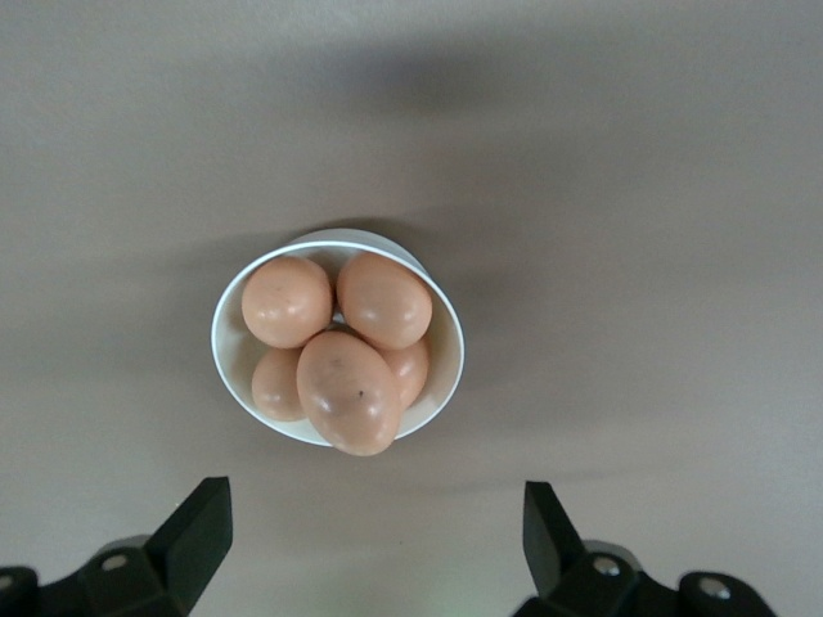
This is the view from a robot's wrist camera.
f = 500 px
**Question:** Is the topmost egg at (383, 301) less than 57 millimeters from where the fingers end? True or false?
**Answer:** False.

**Question:** do i go right to grab the bowl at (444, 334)? True or false?
**Answer:** True.

**Question:** Distance the end effector must still advance to draw level with the bowl?
**Answer:** 87 millimeters.

